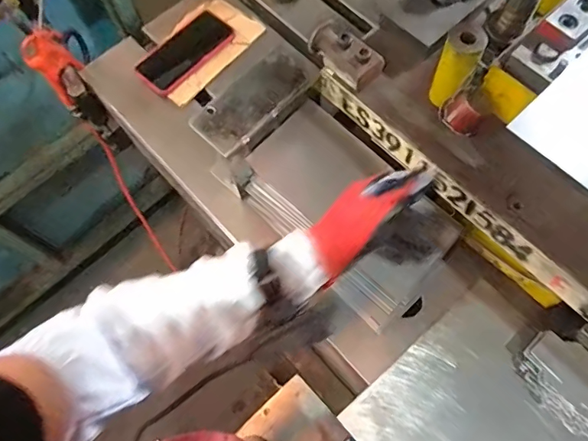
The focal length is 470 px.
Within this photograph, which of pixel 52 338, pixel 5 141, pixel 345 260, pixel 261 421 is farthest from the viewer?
pixel 261 421

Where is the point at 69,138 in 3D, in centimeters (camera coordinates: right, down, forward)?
(-58.3, -21.3, 124.6)

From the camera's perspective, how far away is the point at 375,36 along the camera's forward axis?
2.012 feet

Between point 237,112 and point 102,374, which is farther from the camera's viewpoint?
point 237,112

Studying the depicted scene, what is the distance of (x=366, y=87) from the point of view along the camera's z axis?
1.993 feet

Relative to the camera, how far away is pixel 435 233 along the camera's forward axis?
0.578 metres

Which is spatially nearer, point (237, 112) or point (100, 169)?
point (237, 112)

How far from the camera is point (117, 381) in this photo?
35.3 cm

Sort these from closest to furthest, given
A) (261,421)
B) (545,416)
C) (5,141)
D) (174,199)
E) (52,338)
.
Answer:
(52,338) < (545,416) < (5,141) < (261,421) < (174,199)

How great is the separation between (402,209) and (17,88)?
3.306ft

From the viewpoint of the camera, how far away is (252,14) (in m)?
0.801

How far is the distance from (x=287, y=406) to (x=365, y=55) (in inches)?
42.61

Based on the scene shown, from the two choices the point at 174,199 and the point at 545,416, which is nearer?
the point at 545,416

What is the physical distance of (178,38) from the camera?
30.58 inches

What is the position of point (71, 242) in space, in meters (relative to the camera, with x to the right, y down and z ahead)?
(-0.741, 0.075, 1.586)

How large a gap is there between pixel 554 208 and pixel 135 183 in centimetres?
141.2

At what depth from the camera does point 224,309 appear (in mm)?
392

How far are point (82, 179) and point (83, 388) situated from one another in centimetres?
125.9

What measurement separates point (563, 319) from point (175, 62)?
2.195ft

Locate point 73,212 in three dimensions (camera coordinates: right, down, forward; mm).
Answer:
(-700, -26, 1511)

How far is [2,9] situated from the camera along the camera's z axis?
0.752 m

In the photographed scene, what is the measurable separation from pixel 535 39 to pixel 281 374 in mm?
1131

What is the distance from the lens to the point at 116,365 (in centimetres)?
36.4
